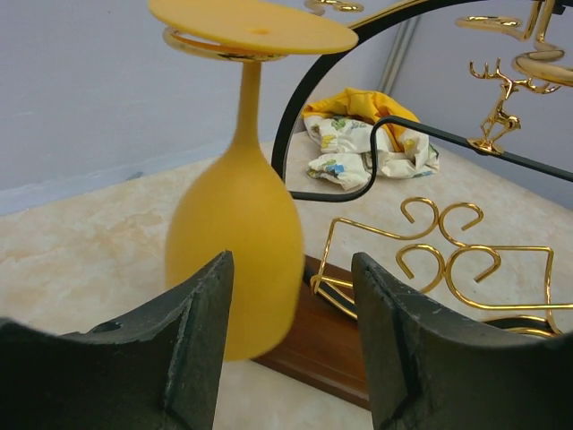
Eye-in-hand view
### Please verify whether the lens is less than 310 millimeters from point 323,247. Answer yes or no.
no

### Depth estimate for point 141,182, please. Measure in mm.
451 millimeters

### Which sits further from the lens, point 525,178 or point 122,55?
point 525,178

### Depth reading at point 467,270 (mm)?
447 millimeters

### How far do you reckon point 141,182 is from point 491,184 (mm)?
630 millimeters

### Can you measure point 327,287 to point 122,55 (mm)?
345 millimeters

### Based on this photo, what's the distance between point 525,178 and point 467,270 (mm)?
399 millimeters

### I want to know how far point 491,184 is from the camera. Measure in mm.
680 millimeters

